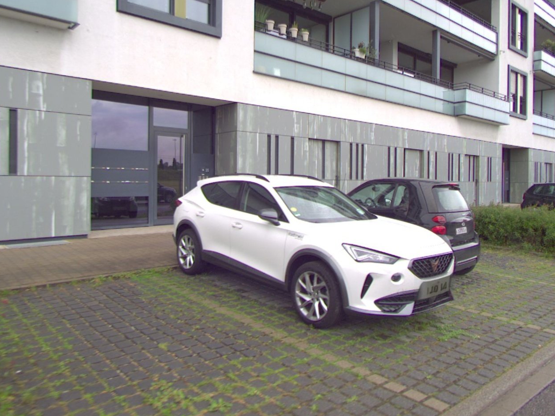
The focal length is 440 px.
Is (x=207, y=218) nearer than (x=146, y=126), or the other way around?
(x=207, y=218)

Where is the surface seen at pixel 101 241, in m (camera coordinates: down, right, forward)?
(0.65, -3.57, 8.85)

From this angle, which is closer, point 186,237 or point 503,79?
point 186,237

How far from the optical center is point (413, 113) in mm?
17646

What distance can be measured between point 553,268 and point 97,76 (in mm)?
9567

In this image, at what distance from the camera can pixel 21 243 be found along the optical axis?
8.40m

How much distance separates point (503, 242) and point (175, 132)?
27.9 feet

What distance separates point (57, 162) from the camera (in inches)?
343

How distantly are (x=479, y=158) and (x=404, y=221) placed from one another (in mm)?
18554

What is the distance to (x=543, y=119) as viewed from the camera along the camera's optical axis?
27852mm

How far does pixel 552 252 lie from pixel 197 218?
7.52m

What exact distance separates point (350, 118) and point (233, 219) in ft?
33.2

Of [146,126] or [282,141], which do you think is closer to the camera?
[146,126]

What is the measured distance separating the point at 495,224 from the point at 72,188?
9.55 metres

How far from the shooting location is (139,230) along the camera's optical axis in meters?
10.6

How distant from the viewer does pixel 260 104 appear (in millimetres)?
12232

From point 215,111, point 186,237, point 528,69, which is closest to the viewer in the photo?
point 186,237

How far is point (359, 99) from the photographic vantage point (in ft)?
50.1

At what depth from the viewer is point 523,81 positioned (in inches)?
1002

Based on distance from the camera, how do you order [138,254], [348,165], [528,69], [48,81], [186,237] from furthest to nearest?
1. [528,69]
2. [348,165]
3. [48,81]
4. [138,254]
5. [186,237]

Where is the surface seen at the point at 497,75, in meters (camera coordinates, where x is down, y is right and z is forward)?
(-6.72, 11.53, 23.36)

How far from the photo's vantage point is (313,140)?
14023 mm

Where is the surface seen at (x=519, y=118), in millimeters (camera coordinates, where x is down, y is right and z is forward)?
(-4866, 13519, 25007)
